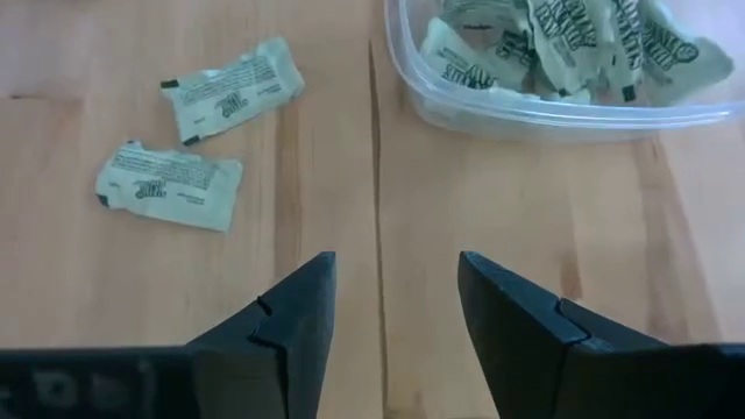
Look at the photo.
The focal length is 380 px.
Looking at a transparency of this image from its reverse side, is the pale green sachet at (175, 186) to the right or left?
Answer: Right
If you stood in front of the camera, facing it, which way, left or right, would you turn your head to look straight at the pale green sachet at (175, 186)?
Answer: Right
